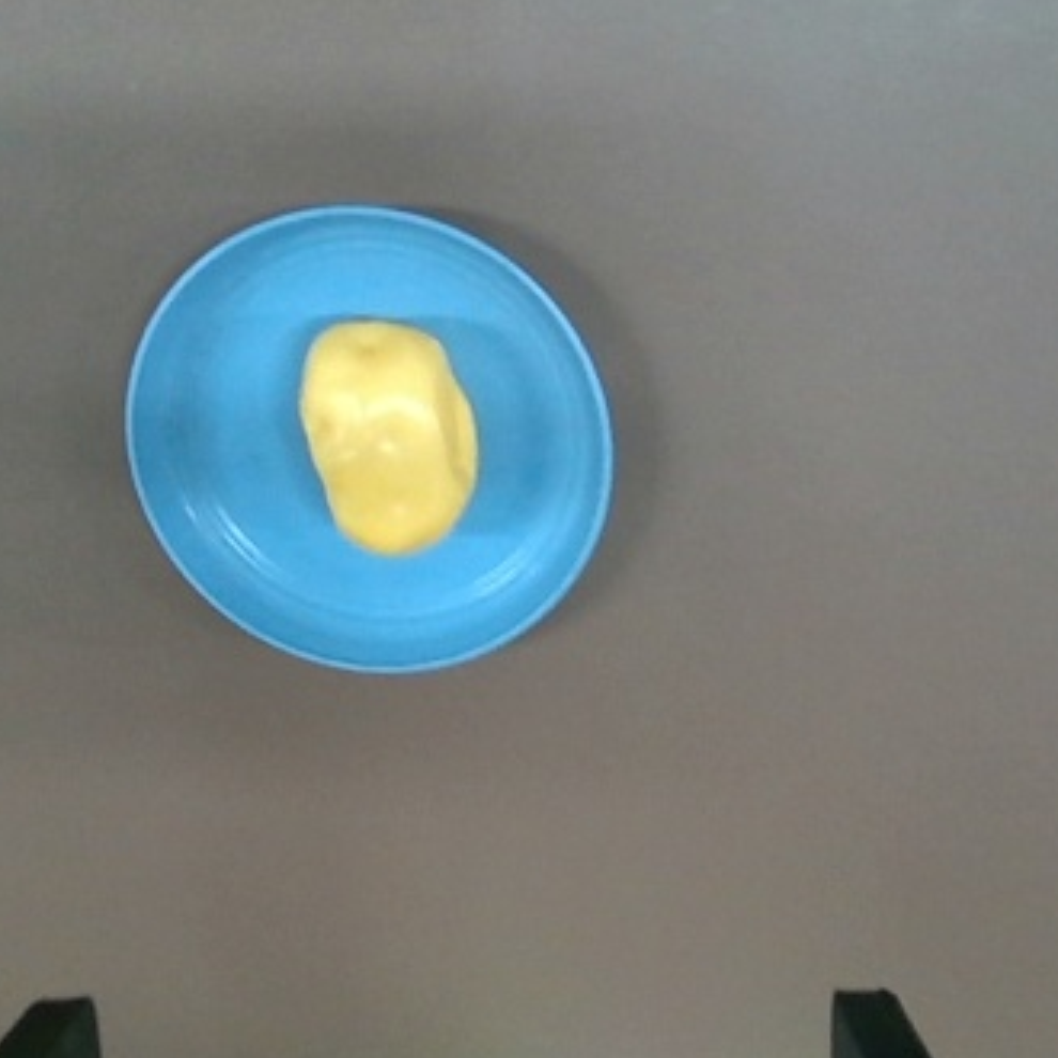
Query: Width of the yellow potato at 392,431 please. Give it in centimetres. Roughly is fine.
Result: 6 centimetres
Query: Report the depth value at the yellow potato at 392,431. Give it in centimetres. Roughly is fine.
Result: 47 centimetres
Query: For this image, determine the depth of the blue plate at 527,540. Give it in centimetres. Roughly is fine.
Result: 53 centimetres
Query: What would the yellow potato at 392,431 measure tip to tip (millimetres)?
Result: 90 millimetres
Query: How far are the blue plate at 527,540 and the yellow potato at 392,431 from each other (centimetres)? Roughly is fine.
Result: 9 centimetres
